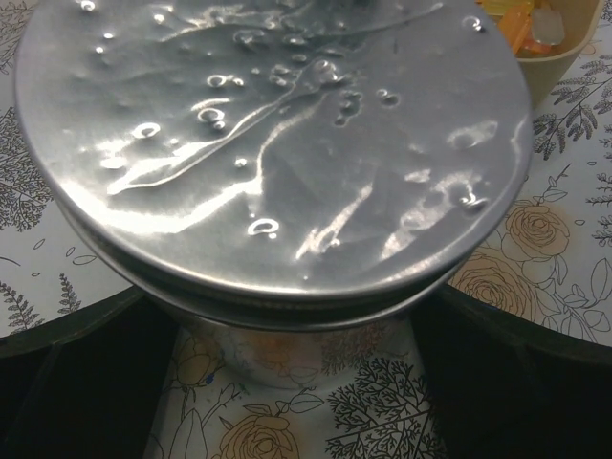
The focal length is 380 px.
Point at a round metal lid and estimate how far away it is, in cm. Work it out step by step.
Position in the image: (304, 150)
Endpoints: (32, 150), (531, 150)
Size in the image = 531 − 32 = 499 px
True size ≈ 7.1 cm
Depth = focal length × true size ÷ size in the image = 380 × 7.1 ÷ 499 = 5.4 cm
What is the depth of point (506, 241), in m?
0.157
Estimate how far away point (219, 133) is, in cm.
5.4
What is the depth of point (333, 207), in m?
0.050
